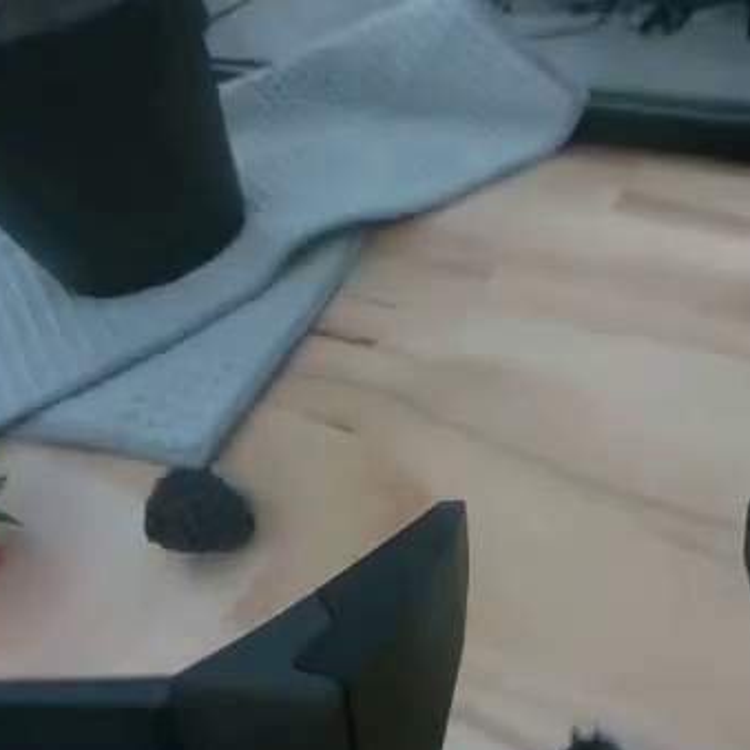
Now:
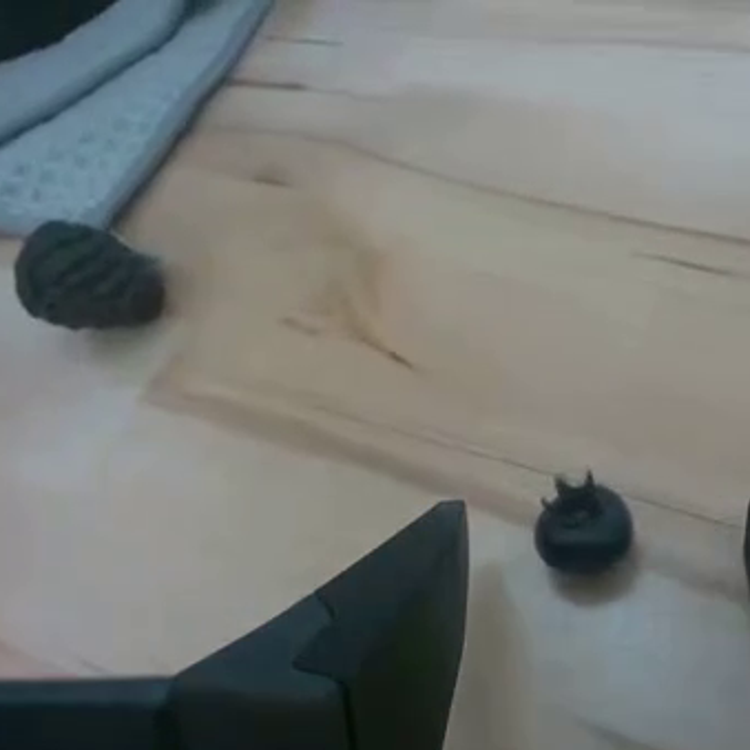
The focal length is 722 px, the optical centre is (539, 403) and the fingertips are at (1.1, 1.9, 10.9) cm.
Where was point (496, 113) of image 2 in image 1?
[527, 385]
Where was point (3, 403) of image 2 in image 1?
[112, 611]
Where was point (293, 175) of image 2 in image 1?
[359, 424]
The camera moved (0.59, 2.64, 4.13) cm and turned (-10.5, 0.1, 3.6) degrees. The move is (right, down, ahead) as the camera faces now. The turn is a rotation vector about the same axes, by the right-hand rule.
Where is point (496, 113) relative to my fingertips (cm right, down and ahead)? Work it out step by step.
Match in image 1: (527, 385)
Lens distortion: small
With the camera's turn undone = (527, 385) rotated by (10.5, -0.1, -3.6) degrees = (520, 251)
Disparity in y = 251 - 113 = 138 px
Pixels from centre = 251 - 403 = -152 px
Depth = (focal length * move down - pixels from centre * move ahead) / disparity = (722 * 2.64 - (-152) * 4.13) / 138 = (1906.08 - (-627.76)) / 138 = 2533.84 / 138 = 18.4 cm
Right of the camera = (x - centre x) * depth / focal length = (496 - 539) * 18.4 / 722 = -1.1 cm
Down from the camera = (y - centre y) * depth / focal length = (113 - 403) * 18.4 / 722 = -7.4 cm
Offset = (right, down, depth) - fingertips = (-1.1, -7.4, 18.4) - (1.1, 1.9, 10.9) = (-2.2, -9.3, 7.5) cm
Between the fingers? no
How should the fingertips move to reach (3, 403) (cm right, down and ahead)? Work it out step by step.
Match in image 1: (112, 611)
Lens distortion: small
With the camera's turn undone = (112, 611) rotated by (10.5, -0.1, -3.6) degrees = (136, 499)
Disparity in x = 136 - 3 = 133 px
Pixels from centre = 136 - 539 = -403 px
Depth = (focal length * move right - pixels from centre * move ahead) / disparity = (722 * 0.59 - (-403) * 4.13) / 133 = (425.98 - (-1664.39)) / 133 = 2090.37 / 133 = 15.7 cm
Right of the camera = (x - centre x) * depth / focal length = (3 - 539) * 15.7 / 722 = -11.7 cm
Down from the camera = (y - centre y) * depth / focal length = (403 - 403) * 15.7 / 722 = 0.0 cm
Offset = (right, down, depth) - fingertips = (-11.7, 0.0, 15.7) - (1.1, 1.9, 10.9) = (-12.8, -1.9, 4.8) cm
Between the fingers? no
